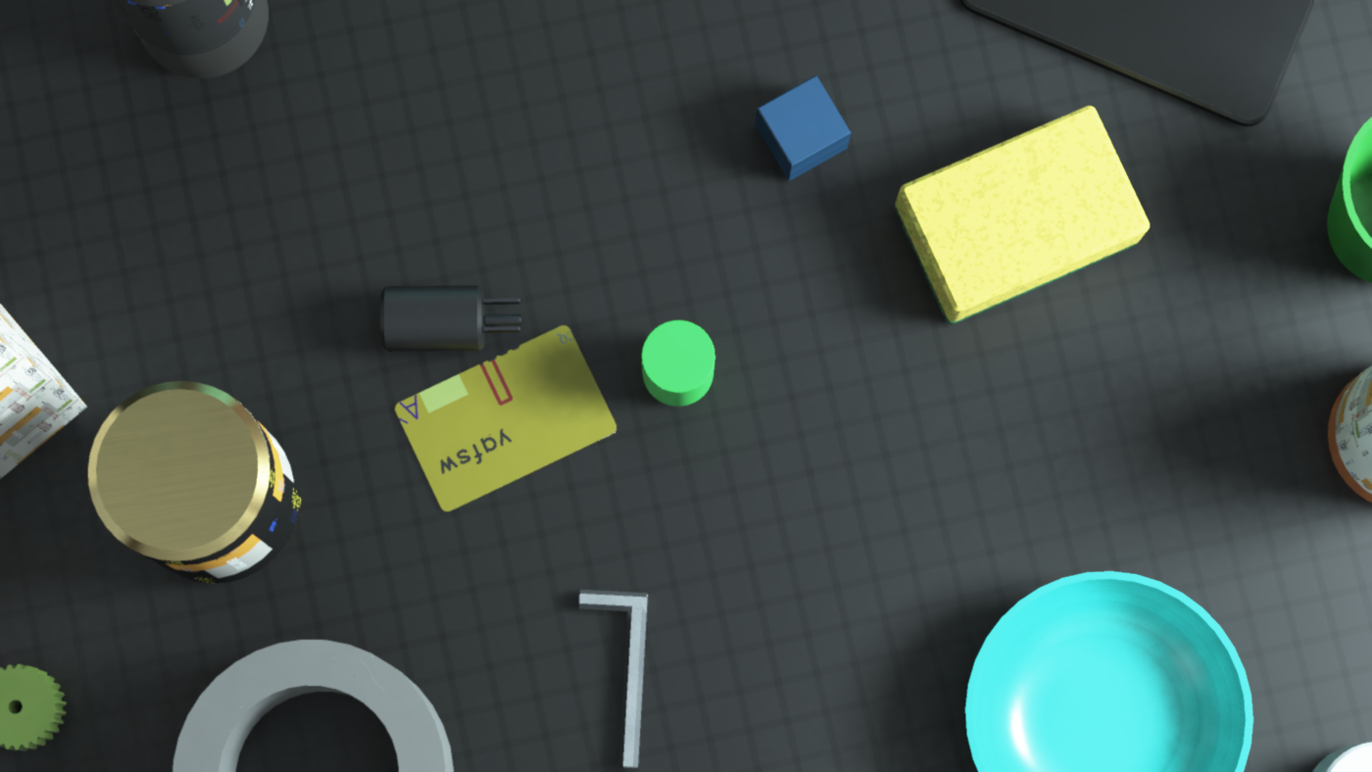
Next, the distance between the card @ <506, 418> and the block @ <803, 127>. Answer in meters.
0.18 m
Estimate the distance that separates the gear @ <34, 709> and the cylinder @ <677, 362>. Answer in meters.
0.32 m
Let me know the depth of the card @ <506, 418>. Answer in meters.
1.30 m
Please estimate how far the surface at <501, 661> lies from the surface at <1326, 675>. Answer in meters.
0.36 m
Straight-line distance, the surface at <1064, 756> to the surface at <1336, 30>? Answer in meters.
0.35 m
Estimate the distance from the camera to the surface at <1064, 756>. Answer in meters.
1.28 m
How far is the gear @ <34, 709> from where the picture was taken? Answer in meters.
1.26 m
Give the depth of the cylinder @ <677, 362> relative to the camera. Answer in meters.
1.26 m
